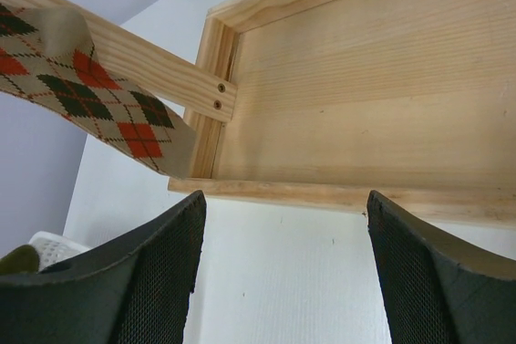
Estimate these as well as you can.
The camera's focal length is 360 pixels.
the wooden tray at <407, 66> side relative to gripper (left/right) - Right
